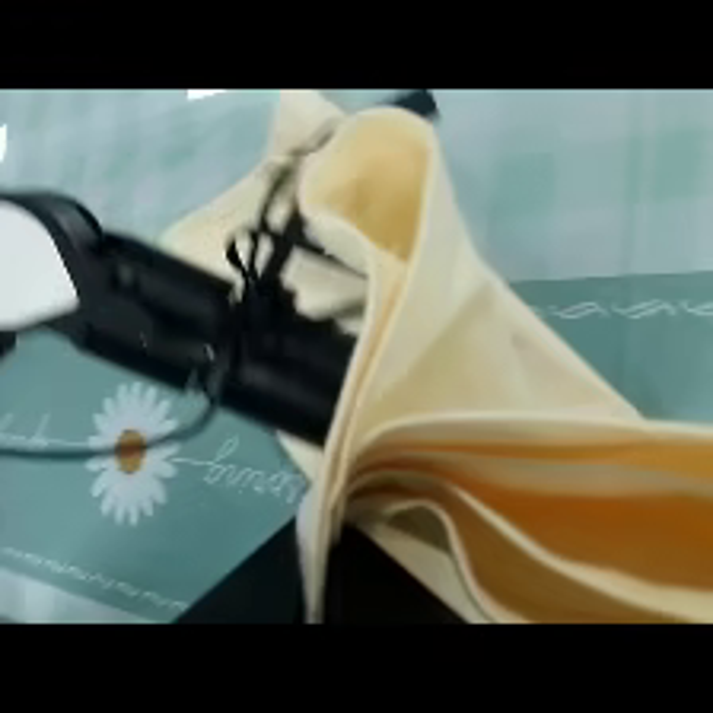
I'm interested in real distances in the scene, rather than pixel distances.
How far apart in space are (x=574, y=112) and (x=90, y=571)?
0.493 metres

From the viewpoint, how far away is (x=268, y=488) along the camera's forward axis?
1.687ft

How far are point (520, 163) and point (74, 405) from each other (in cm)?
42.6

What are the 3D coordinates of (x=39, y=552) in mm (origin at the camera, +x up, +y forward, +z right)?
(-139, 652, -241)

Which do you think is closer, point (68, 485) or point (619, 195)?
point (619, 195)

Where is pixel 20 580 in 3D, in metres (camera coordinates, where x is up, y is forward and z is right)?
(-0.167, 0.661, -0.261)

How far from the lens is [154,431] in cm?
59.2

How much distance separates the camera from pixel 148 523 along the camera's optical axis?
0.580 m

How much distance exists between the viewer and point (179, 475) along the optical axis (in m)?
0.568

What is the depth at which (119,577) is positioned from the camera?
1.923ft

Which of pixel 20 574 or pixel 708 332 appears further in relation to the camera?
pixel 20 574

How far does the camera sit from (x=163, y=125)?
2.041 feet

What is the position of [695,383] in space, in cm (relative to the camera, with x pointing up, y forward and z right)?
(0.6, 36.3, 19.1)

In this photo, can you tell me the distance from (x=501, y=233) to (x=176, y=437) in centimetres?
29.1

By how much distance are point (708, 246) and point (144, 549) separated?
17.21 inches

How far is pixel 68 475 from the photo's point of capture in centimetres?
64.5

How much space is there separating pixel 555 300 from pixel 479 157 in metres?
0.108

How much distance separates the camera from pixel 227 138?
575 mm

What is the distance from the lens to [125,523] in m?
0.594

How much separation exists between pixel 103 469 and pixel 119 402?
5.8 centimetres
